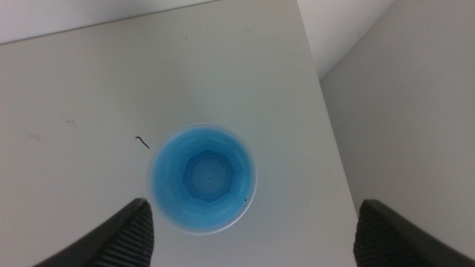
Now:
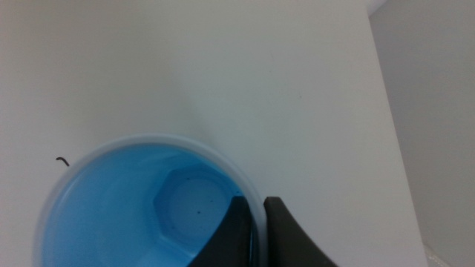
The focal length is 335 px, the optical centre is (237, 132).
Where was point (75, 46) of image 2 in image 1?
[144, 72]
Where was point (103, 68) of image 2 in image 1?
[160, 86]
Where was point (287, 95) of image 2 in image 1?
[273, 103]
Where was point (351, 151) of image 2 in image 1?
[313, 138]
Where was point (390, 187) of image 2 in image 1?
[338, 161]
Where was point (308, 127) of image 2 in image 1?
[286, 123]
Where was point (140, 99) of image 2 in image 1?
[183, 104]
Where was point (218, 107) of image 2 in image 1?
[230, 110]
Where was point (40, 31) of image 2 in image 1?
[122, 63]
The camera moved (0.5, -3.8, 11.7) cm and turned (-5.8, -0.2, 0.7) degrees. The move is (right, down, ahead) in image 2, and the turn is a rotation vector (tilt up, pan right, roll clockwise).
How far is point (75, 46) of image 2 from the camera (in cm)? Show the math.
In image 1: (144, 72)
Lens distortion: small
Corrected for the turn = (144, 72) rotated by (5.8, 0.2, -0.7) degrees = (142, 37)
Shift in x = 142 − 75 = 67 px
Pixels from centre = 142 − 237 = -95 px
Depth = (focal length × move right − pixels from centre × move ahead) ÷ shift = (335 × 0.5 − (-95) × 11.7) ÷ 67 = (167.5 − (-1111.5)) ÷ 67 = 1279 ÷ 67 = 19.1 cm
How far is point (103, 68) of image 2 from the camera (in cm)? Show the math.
In image 1: (160, 86)
Lens distortion: small
Corrected for the turn = (160, 86) rotated by (5.8, 0.2, -0.7) degrees = (159, 52)
Shift in x = 159 − 103 = 56 px
Pixels from centre = 159 − 237 = -78 px
Depth = (focal length × move right − pixels from centre × move ahead) ÷ shift = (335 × 0.5 − (-78) × 11.7) ÷ 56 = (167.5 − (-912.6)) ÷ 56 = 1080.1 ÷ 56 = 19.3 cm
